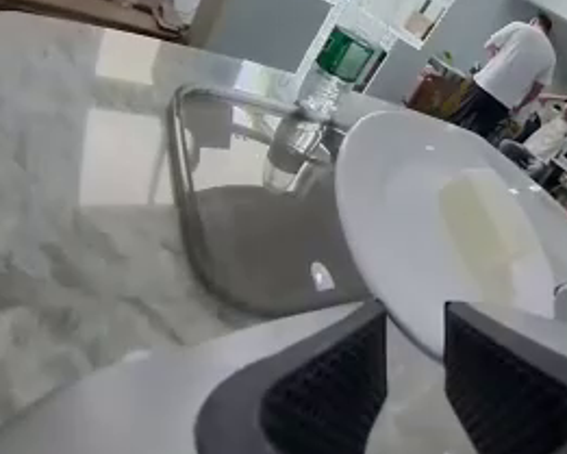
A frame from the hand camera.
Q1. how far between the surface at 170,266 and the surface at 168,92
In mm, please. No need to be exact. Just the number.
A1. 197

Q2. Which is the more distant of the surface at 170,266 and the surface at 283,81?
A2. surface at 283,81

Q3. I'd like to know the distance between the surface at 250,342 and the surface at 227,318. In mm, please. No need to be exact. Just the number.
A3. 19

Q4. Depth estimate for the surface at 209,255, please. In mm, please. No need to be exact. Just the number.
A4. 219

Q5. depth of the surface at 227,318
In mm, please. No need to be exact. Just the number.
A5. 202

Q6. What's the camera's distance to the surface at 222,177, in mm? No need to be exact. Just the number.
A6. 275

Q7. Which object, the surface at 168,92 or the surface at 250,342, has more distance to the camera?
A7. surface at 168,92

